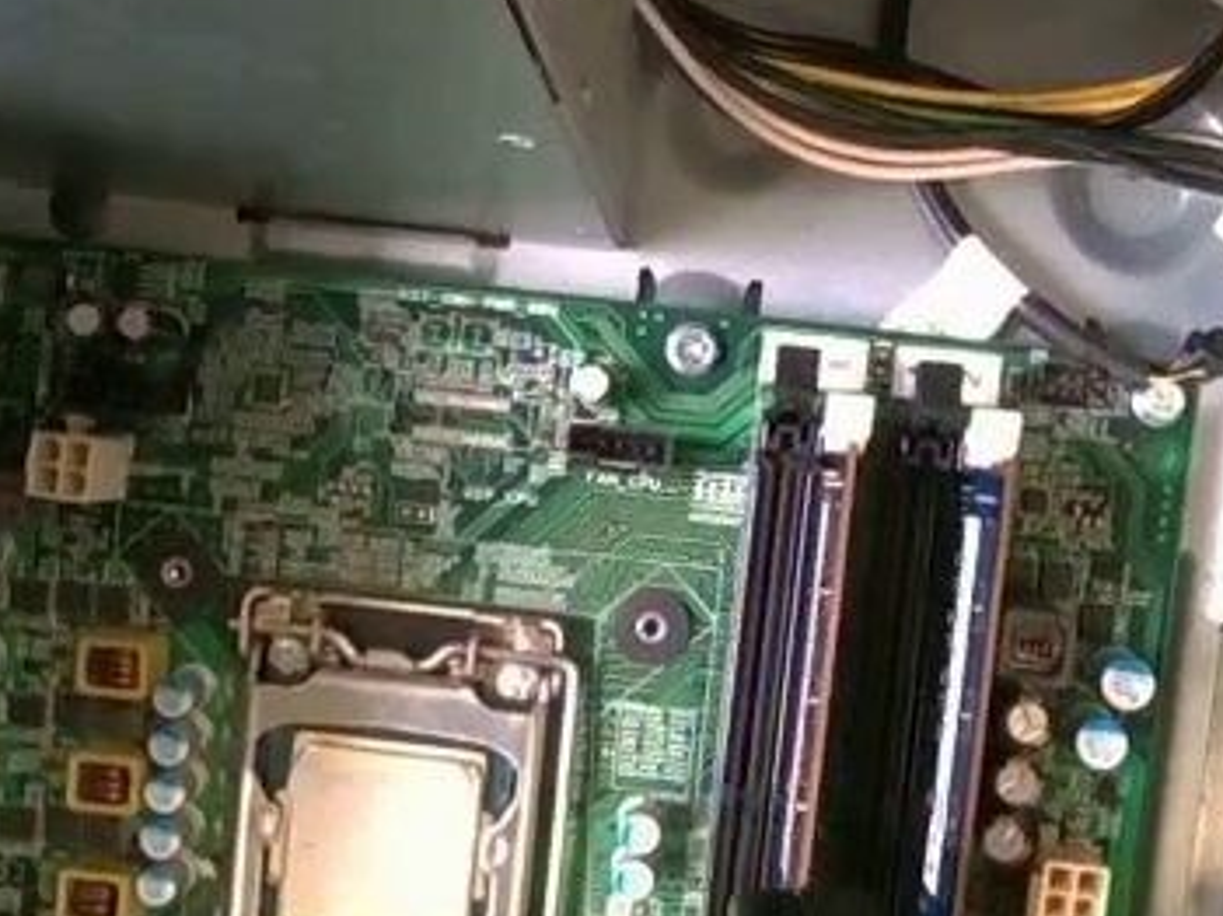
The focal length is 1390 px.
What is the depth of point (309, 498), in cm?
21.6
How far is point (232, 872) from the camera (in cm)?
21.4
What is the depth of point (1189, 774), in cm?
22.8
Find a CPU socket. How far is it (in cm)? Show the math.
Position in the image: (414, 728)
Edge pixels: (242, 800), (544, 832)
Apparent size = √((544 - 242)² + (832 - 800)²) = 304 px
True size ≈ 4.7 cm
Depth = focal length × true size / apparent size = 1390 × 4.7 / 304 = 21.5 cm
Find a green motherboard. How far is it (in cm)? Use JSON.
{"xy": [47, 494], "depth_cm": 20.4}
